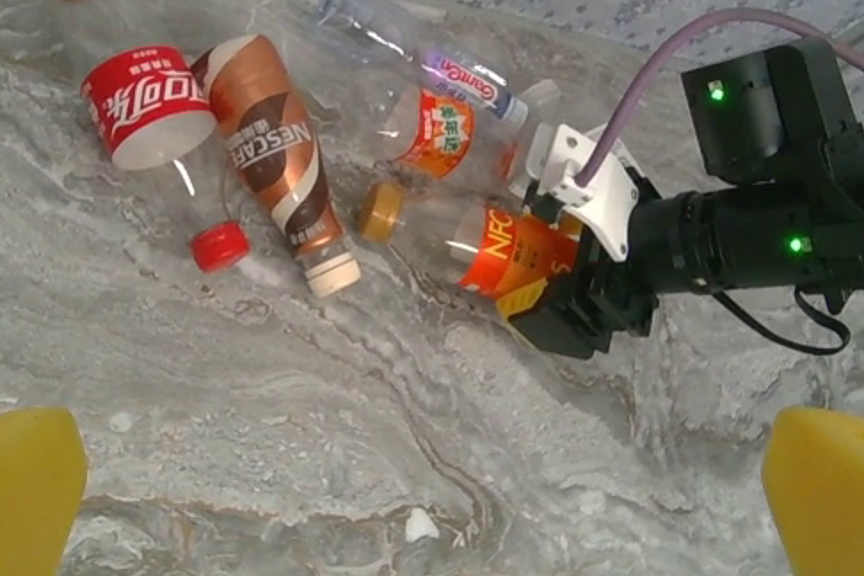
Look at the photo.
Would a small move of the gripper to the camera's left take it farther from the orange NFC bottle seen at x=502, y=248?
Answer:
yes
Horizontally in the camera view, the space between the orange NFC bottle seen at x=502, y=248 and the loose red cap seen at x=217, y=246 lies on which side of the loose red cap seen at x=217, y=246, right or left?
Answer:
right
